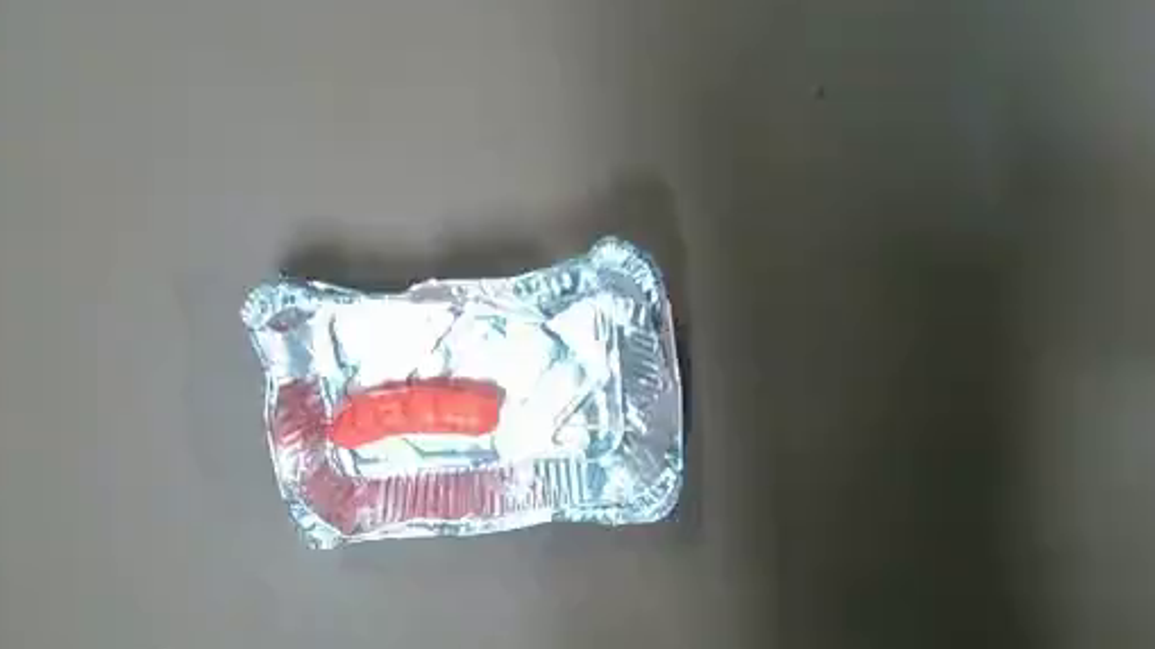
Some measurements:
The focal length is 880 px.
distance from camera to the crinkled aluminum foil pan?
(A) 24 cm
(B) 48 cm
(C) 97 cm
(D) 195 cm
B
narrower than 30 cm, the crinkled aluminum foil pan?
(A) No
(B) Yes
B
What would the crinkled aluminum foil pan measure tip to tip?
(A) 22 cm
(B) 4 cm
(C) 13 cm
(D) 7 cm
A
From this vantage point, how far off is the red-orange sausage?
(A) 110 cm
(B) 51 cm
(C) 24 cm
B
